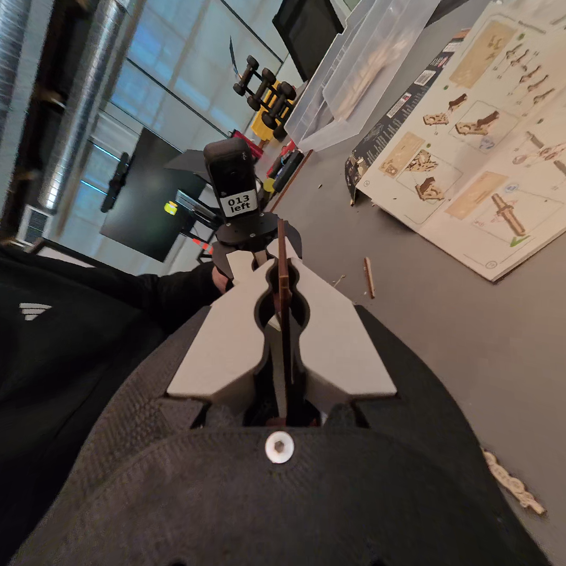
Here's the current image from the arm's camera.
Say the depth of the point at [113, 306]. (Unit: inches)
12.4 inches
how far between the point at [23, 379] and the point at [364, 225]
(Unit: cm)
38.1 centimetres
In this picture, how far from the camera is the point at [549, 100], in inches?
7.1 inches
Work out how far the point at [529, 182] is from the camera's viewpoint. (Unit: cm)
16.9 centimetres
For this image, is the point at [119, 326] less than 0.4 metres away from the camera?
yes
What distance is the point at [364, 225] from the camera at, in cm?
31.1 centimetres
